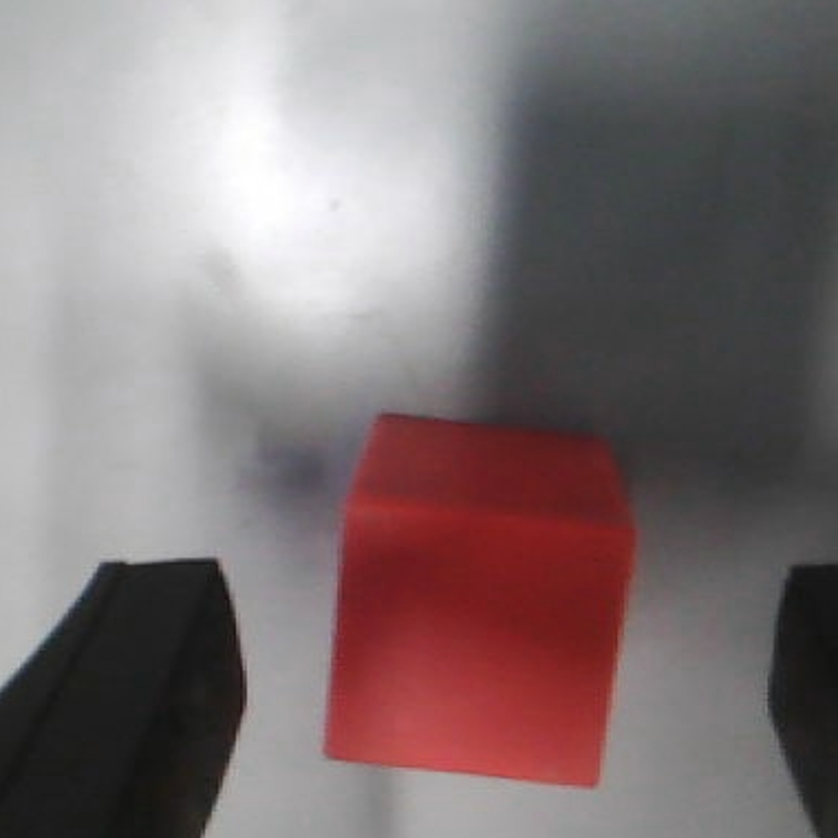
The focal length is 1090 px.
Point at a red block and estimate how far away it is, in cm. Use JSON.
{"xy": [490, 536], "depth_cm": 13.4}
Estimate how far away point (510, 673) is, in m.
0.137
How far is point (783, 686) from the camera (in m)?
0.127
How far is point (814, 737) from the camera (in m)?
0.117
